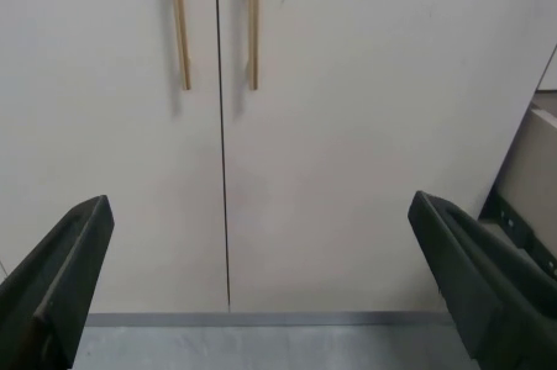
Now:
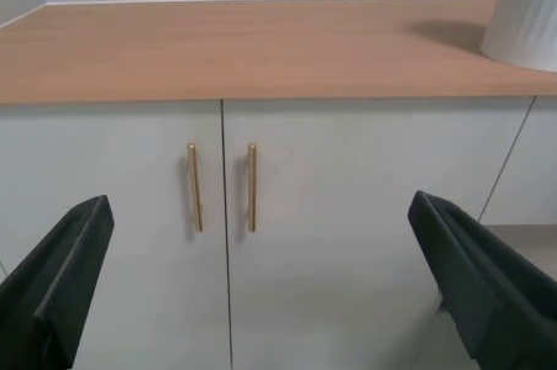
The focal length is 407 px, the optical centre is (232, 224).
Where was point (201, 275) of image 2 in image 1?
[191, 167]
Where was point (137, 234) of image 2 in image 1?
[111, 104]
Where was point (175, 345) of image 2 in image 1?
[163, 271]
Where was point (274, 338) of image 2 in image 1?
[279, 260]
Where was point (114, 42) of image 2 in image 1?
out of view
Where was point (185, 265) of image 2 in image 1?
[171, 152]
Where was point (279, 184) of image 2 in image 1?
[287, 22]
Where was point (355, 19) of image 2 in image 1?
out of view
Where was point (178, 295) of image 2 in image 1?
[164, 197]
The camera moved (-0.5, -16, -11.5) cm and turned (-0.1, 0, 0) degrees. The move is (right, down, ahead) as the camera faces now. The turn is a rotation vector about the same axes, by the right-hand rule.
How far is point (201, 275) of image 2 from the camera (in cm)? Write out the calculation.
Match in image 1: (191, 167)
Lens distortion: small
With the camera's turn undone = (191, 167) rotated by (0.1, 0, 0) degrees = (191, 166)
Disparity in y = 166 - 275 = -109 px
Pixels from centre = 166 - 224 = -58 px
Depth = (focal length * move down - pixels from centre * move ahead) / disparity = (407 * (-16) - (-58) * (-11.5)) / (-109) = (-6512 - 667) / (-109) = -7179 / (-109) = 65.9 cm
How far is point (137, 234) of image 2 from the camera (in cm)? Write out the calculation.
Match in image 1: (111, 104)
Lens distortion: small
With the camera's turn undone = (111, 104) rotated by (0.1, 0, 0) degrees = (111, 103)
Disparity in y = 103 - 234 = -131 px
Pixels from centre = 103 - 224 = -121 px
Depth = (focal length * move down - pixels from centre * move ahead) / disparity = (407 * (-16) - (-121) * (-11.5)) / (-131) = (-6512 - 1391.5) / (-131) = -7903.5 / (-131) = 60.3 cm
